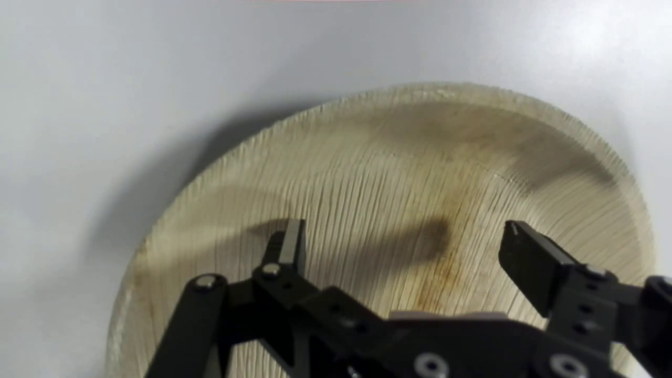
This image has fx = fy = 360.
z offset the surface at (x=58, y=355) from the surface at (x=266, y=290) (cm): 5.1
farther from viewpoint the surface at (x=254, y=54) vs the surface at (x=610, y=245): surface at (x=610, y=245)
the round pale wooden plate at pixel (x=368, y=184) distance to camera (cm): 15.5
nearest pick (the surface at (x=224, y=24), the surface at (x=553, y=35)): surface at (x=224, y=24)
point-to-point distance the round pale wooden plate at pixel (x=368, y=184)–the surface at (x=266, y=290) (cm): 6.9
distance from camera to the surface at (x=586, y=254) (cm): 18.1
